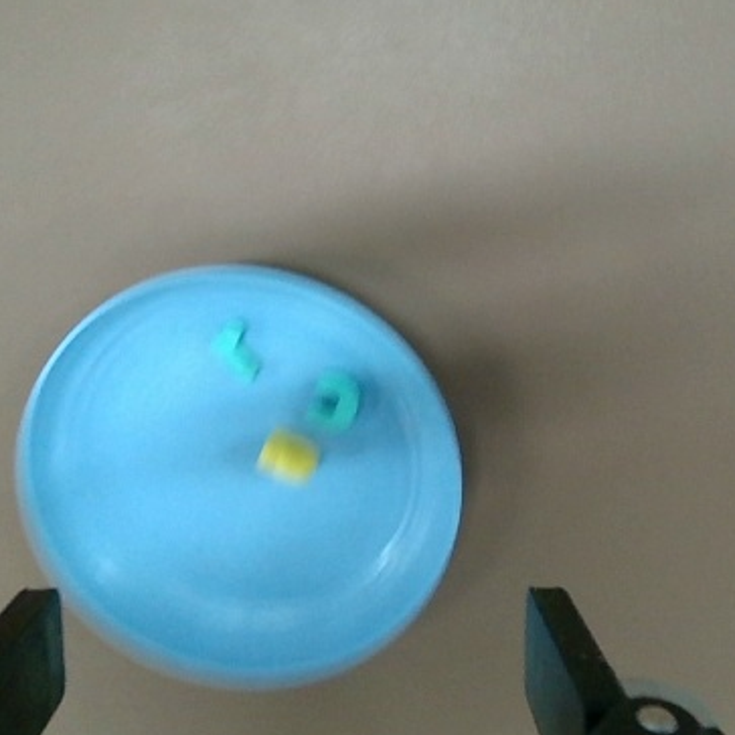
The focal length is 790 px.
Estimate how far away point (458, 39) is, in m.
0.32
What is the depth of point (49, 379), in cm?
34.6
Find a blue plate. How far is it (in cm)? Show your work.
Position in the image: (243, 578)
Edges: (40, 375), (440, 575)
Span in the image = sqrt((440 - 40)**2 + (575 - 375)**2) = 447 px
Actual span ~ 19.9 cm
Depth = focal length * actual span / span in the image = 790 * 19.9 / 447 = 35.2 cm
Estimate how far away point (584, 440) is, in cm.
35.7
